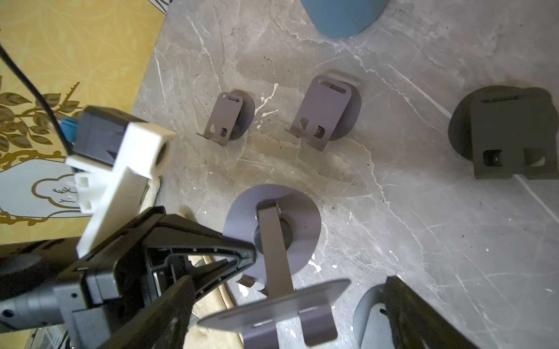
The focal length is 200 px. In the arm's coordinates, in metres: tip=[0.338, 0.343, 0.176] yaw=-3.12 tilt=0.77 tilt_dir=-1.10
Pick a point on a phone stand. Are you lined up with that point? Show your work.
Phone stand: at (272, 230)
Spot straight below the gripper: (338, 247)
Gap right in the image ≈ -0.024 m
Gap up in the image ≈ 0.024 m
Image right, in the arm's axes = (cos(yaw), sin(yaw)) = (cos(-3.12), sin(-3.12)) = (-1.000, -0.022)
Image up, in the arm's axes = (-sin(yaw), cos(yaw)) = (0.022, -1.000)
Move = gap right * image right + gap up * image up = -0.024 * (-1.000, -0.022) + 0.024 * (0.022, -1.000) = (0.025, -0.023) m
New position = tip + move = (0.338, 0.343) + (0.025, -0.023) = (0.363, 0.320) m
Distance to move = sqrt(0.025^2 + (-0.023)^2) = 0.034 m
Lined up (within 0.02 m)? 0.034 >= 0.02, so no
